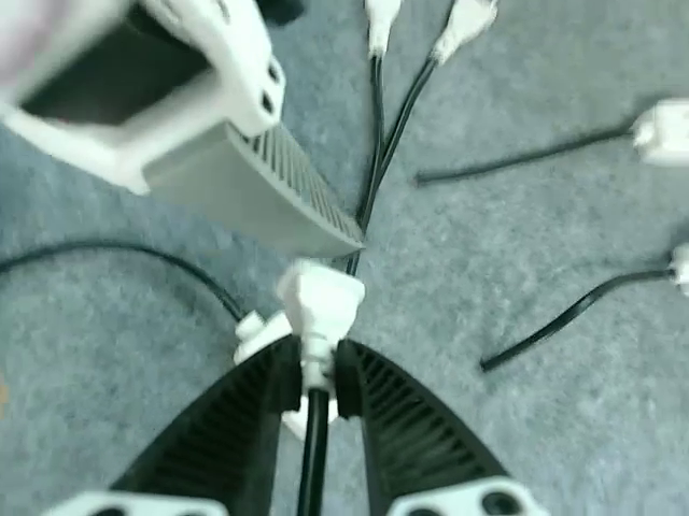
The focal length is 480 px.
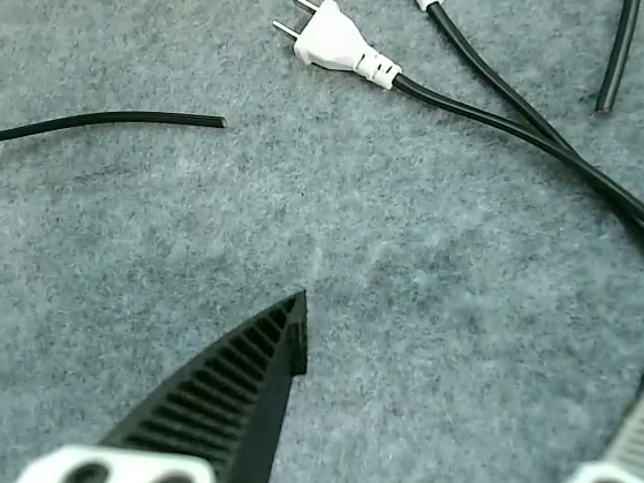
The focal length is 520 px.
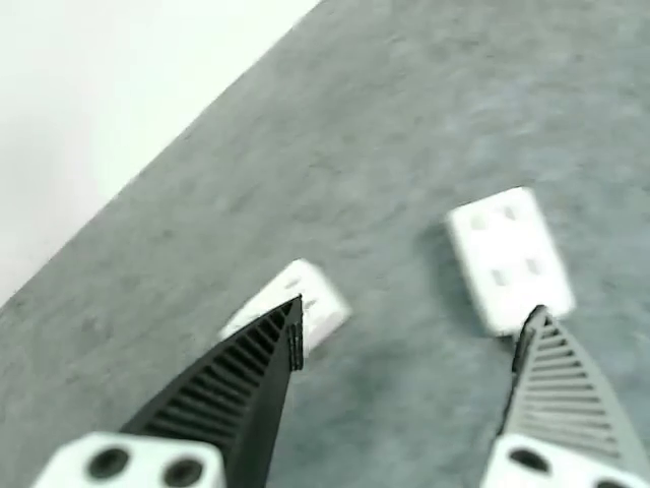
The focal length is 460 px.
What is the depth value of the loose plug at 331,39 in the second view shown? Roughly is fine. 19 cm
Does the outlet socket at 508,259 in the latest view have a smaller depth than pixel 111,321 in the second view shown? Yes
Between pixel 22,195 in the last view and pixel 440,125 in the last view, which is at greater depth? Pixel 22,195 in the last view
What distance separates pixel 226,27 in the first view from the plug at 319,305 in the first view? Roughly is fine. 7 cm
